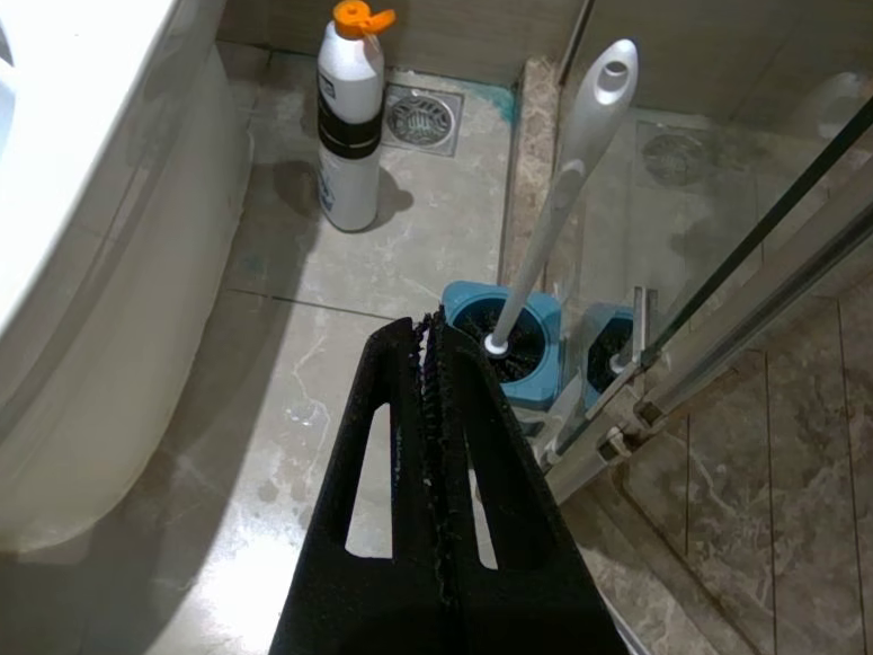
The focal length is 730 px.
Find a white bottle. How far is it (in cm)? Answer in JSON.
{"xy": [352, 59], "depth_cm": 63.3}
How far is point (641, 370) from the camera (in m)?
0.403
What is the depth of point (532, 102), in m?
0.867
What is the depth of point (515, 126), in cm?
88.5
